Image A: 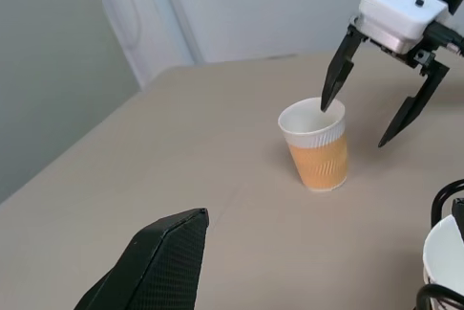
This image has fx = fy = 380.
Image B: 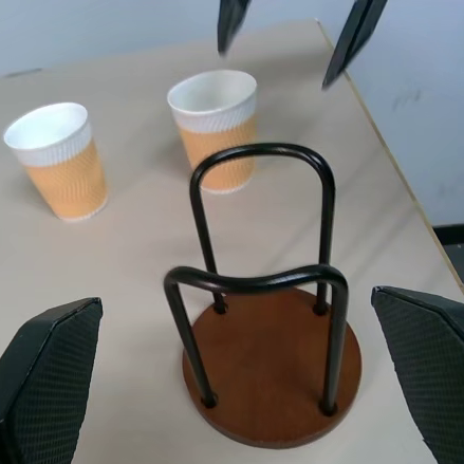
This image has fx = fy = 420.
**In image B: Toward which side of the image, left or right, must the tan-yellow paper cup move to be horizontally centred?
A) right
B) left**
A

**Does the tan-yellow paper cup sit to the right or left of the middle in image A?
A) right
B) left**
A

